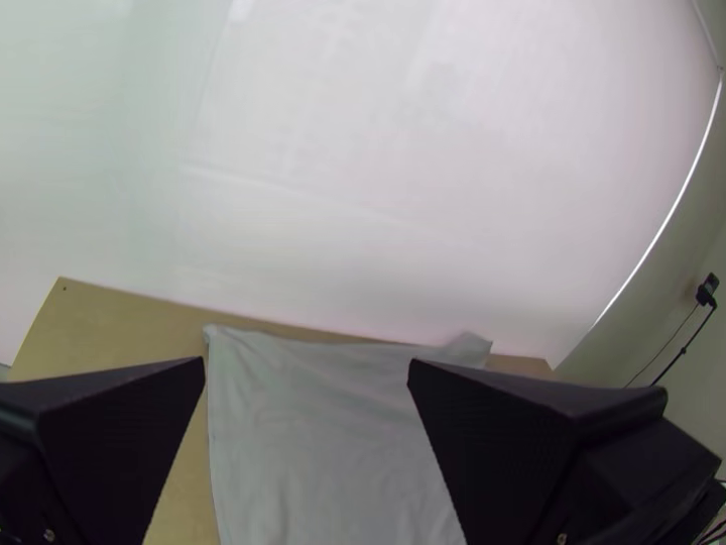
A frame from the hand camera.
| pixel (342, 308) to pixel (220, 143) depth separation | 23.6 centimetres |
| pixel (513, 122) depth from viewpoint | 49.6 centimetres |
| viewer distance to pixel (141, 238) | 44.1 centimetres |
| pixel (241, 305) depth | 56.8 centimetres |
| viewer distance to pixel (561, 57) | 43.4 centimetres |
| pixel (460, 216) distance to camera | 58.4 centimetres |
